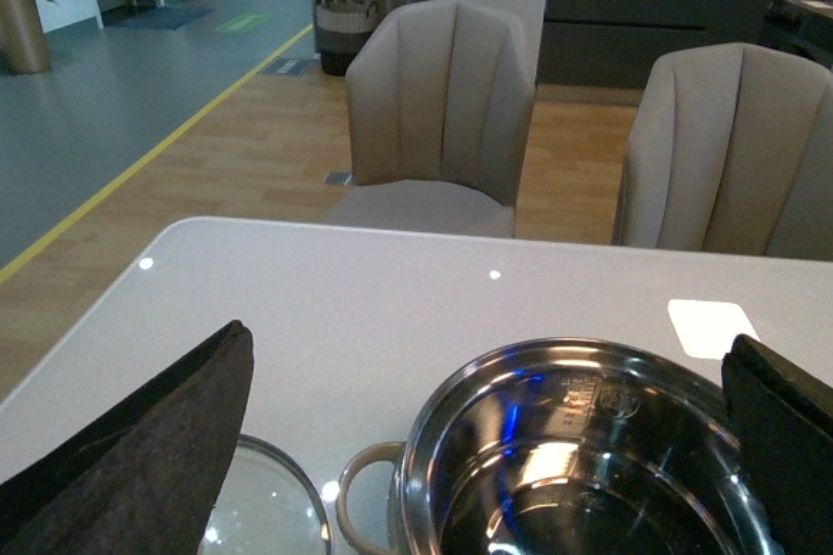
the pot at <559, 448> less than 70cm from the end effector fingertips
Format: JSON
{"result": true}
